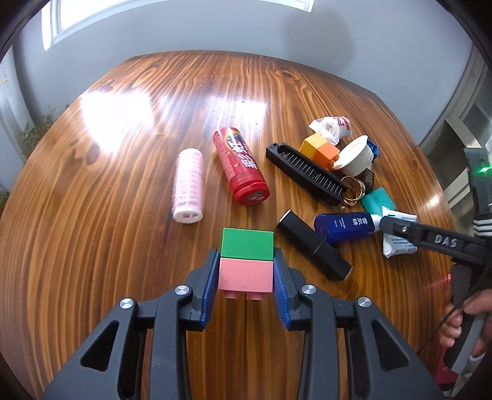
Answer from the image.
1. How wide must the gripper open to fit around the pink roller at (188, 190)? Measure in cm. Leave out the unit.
2.9
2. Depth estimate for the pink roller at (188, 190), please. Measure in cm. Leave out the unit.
15.7
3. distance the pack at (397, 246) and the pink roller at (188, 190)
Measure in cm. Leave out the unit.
23.1
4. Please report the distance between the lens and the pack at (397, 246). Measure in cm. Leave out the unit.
16.0
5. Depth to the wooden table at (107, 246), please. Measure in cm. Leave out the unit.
14.4
